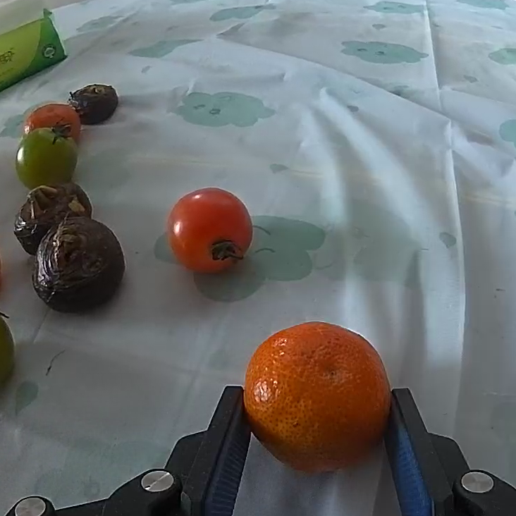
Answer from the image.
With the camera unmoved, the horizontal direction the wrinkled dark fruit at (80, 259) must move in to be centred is right.
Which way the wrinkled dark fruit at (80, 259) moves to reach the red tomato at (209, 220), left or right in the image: right.
